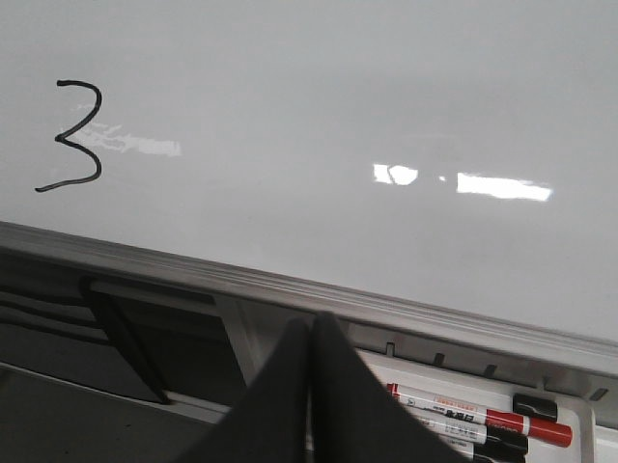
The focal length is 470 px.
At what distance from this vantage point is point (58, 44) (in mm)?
302

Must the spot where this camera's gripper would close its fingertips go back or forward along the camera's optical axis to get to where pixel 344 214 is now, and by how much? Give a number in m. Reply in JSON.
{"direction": "forward", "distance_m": 0.162}

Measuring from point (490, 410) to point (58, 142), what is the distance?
38.3 cm

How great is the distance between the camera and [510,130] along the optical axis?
24.8cm

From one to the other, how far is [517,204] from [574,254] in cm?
4.0

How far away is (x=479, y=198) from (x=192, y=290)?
19.0 cm

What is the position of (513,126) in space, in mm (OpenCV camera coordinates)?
(104, -49, 247)

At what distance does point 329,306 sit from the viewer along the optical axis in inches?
11.51

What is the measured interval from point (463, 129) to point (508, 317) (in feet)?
0.359

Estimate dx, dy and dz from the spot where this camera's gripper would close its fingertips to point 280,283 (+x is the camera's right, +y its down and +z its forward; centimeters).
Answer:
(-2.1, 0.7, 18.3)

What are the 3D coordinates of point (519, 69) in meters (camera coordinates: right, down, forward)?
(0.104, -0.077, 0.241)

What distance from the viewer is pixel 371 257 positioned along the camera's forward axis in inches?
11.09

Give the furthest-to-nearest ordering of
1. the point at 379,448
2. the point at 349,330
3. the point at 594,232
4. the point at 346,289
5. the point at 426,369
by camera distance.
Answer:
1. the point at 426,369
2. the point at 349,330
3. the point at 346,289
4. the point at 594,232
5. the point at 379,448

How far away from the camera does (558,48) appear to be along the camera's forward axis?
0.235 m

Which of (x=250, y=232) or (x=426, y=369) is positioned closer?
(x=250, y=232)

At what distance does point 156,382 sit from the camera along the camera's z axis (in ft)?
1.991

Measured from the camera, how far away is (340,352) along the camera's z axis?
93 mm

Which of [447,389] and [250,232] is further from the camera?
[447,389]

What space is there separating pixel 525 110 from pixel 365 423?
0.721 feet

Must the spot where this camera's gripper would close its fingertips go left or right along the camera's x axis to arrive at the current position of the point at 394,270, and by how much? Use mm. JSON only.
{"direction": "right", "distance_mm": 48}

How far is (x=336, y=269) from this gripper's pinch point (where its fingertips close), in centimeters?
17.2

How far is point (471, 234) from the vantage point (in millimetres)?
265

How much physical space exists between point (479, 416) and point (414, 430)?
1.200ft

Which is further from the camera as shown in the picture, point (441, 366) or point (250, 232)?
point (441, 366)

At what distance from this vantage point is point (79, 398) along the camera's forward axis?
3.638 ft

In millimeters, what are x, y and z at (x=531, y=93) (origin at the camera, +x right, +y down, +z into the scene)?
(111, -65, 242)

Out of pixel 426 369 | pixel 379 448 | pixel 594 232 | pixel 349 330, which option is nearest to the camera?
pixel 379 448
